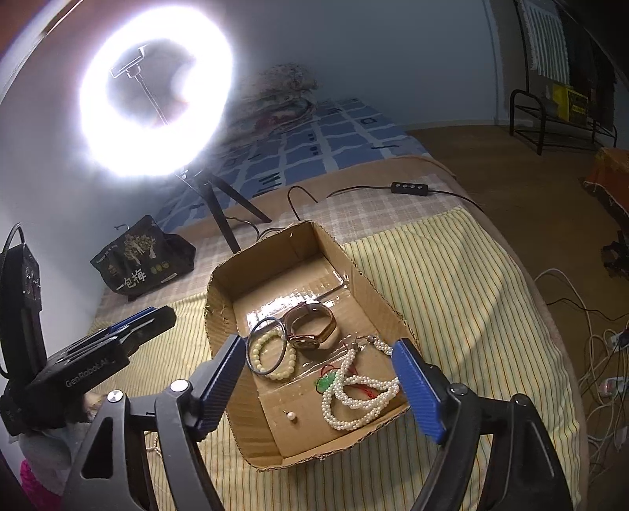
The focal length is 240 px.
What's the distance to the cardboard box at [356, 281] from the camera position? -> The cardboard box at [356, 281] sits 26.8 centimeters from the camera.
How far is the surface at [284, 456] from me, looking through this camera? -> From where the picture was taken, the surface at [284, 456] is about 19.4 centimeters away.
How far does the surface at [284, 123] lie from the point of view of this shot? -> From the look of it, the surface at [284, 123] is 94.0 centimeters from the camera.
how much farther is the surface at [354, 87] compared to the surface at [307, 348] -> Along the optical axis, the surface at [354, 87] lies beyond the surface at [307, 348] by 93.0 centimeters.
